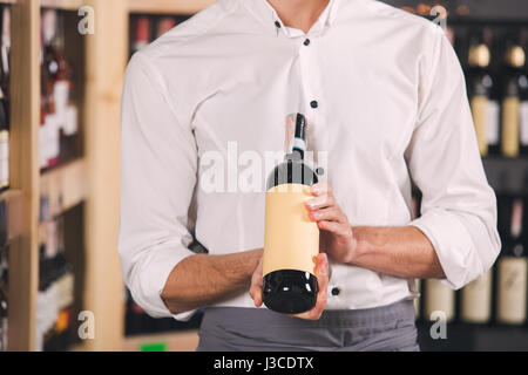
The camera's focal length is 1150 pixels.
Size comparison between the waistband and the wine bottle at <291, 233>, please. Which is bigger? The waistband.
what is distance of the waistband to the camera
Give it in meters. About 1.73 metres.
